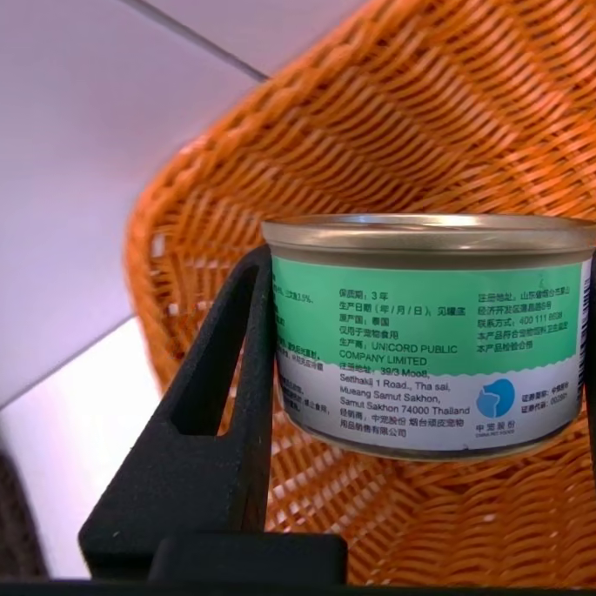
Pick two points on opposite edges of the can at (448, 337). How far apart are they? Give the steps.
True size ≈ 5.8 cm
Endpoints: (277, 337), (585, 337)
Size in the image = 585 − 277 = 308 px
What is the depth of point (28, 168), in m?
0.18
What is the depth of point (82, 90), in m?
0.16
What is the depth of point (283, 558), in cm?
6.1
